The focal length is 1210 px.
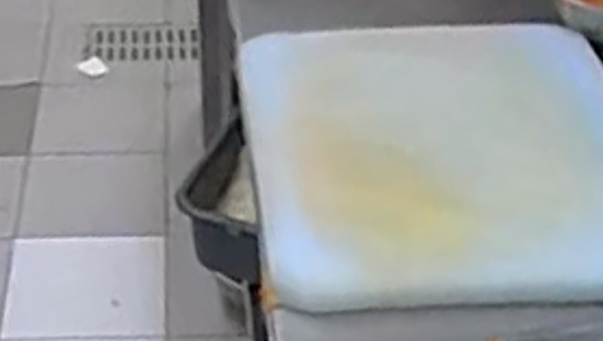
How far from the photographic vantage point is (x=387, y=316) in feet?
3.114

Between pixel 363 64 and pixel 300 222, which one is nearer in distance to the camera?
pixel 300 222

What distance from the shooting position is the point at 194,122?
282.4 cm

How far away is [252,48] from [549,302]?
416 mm

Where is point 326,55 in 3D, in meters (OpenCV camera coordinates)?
(0.024, -0.112, 1.191)

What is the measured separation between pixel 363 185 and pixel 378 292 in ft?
0.401

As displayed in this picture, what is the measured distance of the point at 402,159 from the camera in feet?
3.560

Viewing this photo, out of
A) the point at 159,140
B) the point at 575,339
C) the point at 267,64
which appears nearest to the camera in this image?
the point at 575,339

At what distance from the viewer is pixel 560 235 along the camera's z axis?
101.4 centimetres

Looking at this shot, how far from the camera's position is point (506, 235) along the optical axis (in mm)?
1010

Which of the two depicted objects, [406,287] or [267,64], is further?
[267,64]

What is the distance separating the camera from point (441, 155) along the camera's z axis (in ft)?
3.591

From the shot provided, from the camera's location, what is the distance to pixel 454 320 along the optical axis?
0.946 metres

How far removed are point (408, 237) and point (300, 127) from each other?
0.162 meters

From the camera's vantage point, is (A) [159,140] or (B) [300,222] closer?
(B) [300,222]

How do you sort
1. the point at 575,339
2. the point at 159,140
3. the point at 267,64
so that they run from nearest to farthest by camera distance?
the point at 575,339 → the point at 267,64 → the point at 159,140

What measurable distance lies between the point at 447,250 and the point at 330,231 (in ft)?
0.318

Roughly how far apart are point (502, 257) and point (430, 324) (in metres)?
0.089

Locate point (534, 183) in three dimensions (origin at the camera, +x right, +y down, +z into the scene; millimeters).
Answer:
(202, 12, 1073)

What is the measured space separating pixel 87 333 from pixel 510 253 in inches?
52.44

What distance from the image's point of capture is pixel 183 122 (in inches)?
111.52

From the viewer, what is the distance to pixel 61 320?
7.208 ft

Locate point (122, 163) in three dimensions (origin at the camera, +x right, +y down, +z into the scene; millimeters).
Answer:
(-414, -16, 2776)
